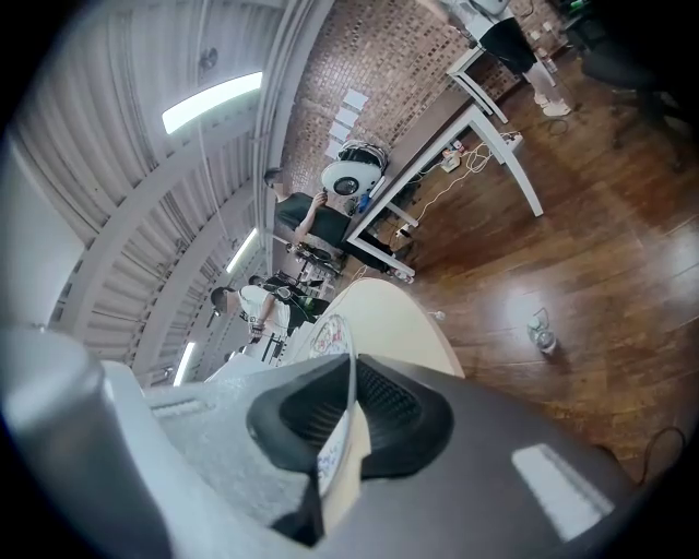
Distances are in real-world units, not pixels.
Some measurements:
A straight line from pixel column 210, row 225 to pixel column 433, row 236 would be 340 cm long.
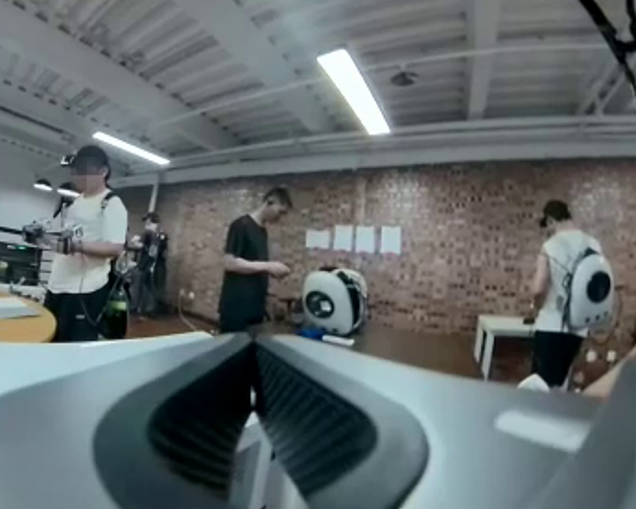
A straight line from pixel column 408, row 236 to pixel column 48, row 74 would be 453 cm long.
